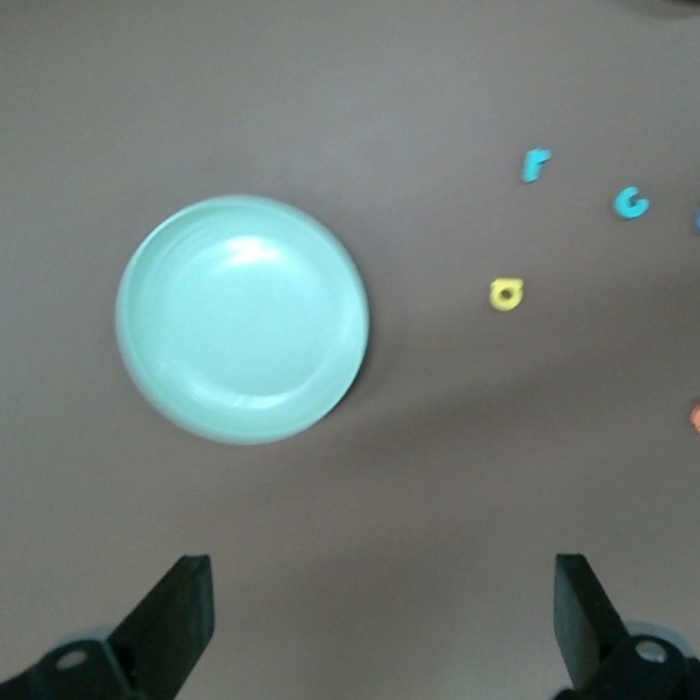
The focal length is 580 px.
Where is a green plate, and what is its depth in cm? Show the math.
Pixel: (243, 307)
Opposite edges: (154, 231), (331, 408)
Span in pixels = sqrt((331 - 154)^2 + (408 - 231)^2) = 250 px
True span: about 19.8 cm
Distance from the camera = focal length * true span / span in pixels = 580 * 19.8 / 250 = 45.9 cm
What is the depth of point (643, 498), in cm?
54.1
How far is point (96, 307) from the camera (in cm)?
48.3
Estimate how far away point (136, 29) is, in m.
0.444
